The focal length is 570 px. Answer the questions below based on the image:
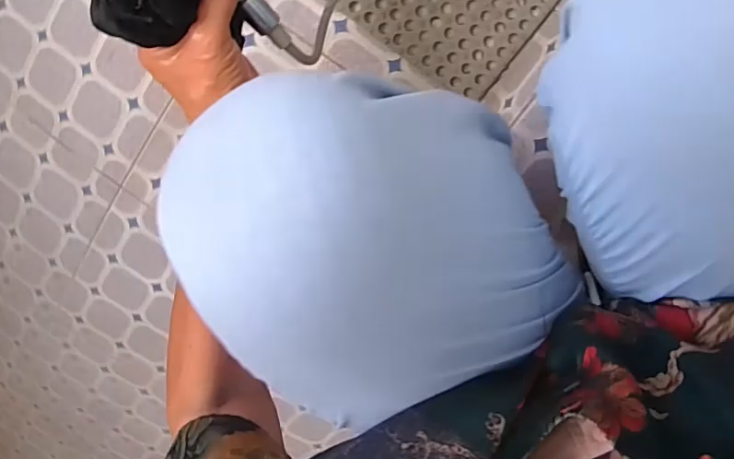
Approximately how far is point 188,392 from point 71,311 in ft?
1.73

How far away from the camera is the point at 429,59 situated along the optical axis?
1.987ft

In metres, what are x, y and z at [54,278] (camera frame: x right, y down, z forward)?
(-0.463, 0.092, 0.754)

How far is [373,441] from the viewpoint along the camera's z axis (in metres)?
0.23

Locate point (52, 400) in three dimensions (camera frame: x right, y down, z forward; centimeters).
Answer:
(-56.3, 33.5, 88.5)

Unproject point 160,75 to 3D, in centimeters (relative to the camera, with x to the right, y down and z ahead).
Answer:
(-14.0, -9.9, 35.2)

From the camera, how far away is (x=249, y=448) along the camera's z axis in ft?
1.05

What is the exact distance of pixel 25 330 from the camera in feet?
2.65

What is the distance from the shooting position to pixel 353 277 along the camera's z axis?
0.18 metres

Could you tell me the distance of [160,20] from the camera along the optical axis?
303 mm

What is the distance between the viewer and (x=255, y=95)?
19.4cm

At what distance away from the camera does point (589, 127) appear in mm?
207

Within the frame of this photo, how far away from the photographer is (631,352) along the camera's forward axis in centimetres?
25.3
